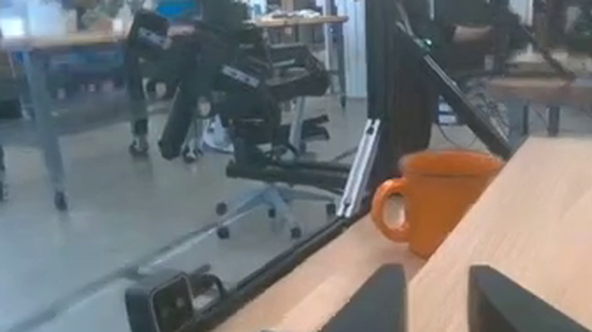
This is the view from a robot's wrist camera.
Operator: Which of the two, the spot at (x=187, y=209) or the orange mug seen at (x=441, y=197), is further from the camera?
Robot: The spot at (x=187, y=209)
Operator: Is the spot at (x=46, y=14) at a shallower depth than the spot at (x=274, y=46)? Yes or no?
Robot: No
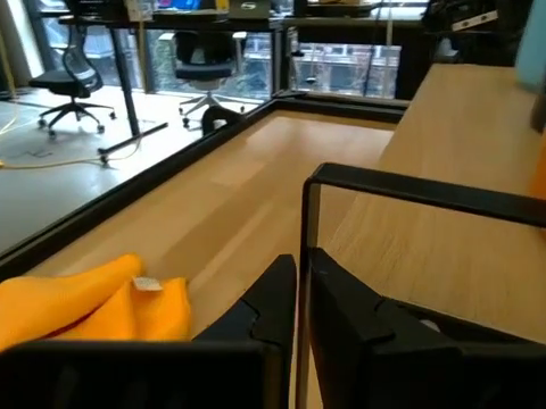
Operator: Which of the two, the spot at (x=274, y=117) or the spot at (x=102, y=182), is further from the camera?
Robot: The spot at (x=102, y=182)
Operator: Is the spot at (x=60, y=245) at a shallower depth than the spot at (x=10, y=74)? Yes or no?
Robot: Yes
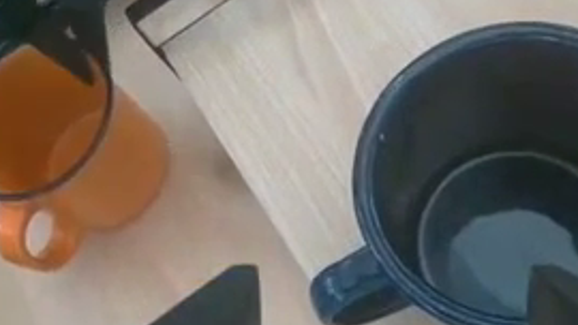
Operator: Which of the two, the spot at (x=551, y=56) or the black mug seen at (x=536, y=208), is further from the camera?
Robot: The black mug seen at (x=536, y=208)
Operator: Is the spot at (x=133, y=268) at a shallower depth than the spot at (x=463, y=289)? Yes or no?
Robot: No
